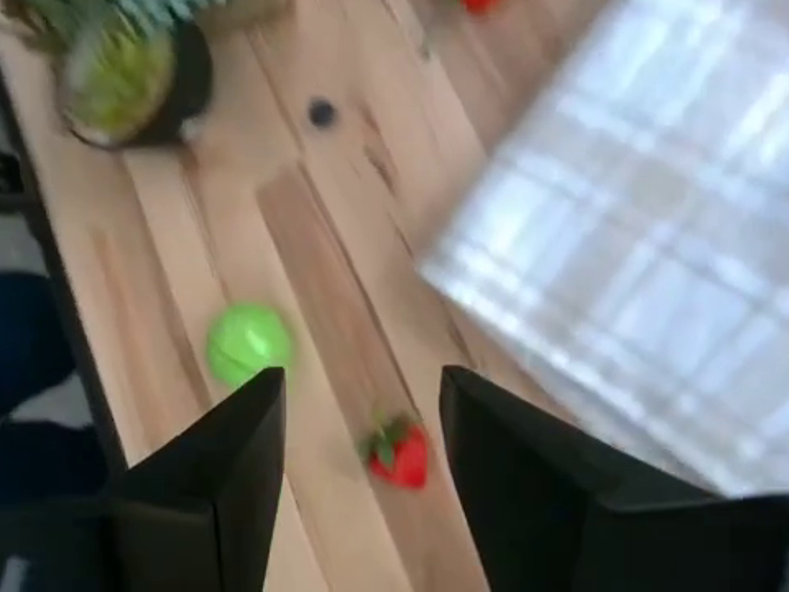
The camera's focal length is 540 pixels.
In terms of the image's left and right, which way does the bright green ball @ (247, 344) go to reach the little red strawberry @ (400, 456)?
right
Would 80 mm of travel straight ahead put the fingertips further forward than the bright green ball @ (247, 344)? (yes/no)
no
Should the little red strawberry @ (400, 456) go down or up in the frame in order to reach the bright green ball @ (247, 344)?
up
